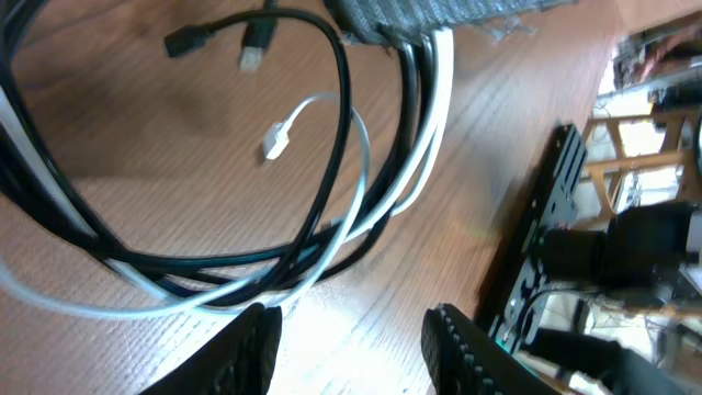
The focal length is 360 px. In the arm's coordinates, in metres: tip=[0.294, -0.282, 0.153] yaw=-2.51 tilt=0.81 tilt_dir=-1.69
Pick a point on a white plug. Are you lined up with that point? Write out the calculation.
White plug: at (275, 140)
Spot straight below the gripper: (204, 271)
Offset right in the image ≈ 0.044 m
Offset up in the image ≈ 0.091 m
Image right, in the arm's axes = (cos(yaw), sin(yaw)) = (cos(-2.51), sin(-2.51)) = (-0.807, -0.590)
Image up, in the arm's axes = (-sin(yaw), cos(yaw)) = (0.590, -0.807)
Move = offset right × image right + offset up × image up = 0.044 × (-0.807, -0.590) + 0.091 × (0.590, -0.807) = (0.018, -0.099) m
New position = tip + move = (0.294, -0.282) + (0.018, -0.099) = (0.312, -0.381) m
Length of the move = √(0.018² + (-0.099)²) = 0.101 m
Lined up (within 0.02 m)? 0.101 ≥ 0.02, so no
